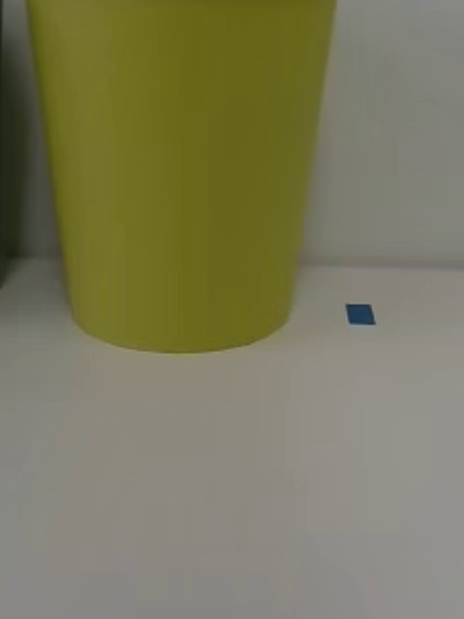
What is the depth value of the light green bin located at (180, 162)? 45.6 centimeters
For the point at (350, 176) and the point at (144, 135), whose distance to the camera is larger? the point at (350, 176)
What depth would a depth sensor at the camera report for the point at (266, 317)? 53.6 centimeters
Between the point at (27, 601) and the light green bin located at (180, 162), how far is it? 24.9 centimeters
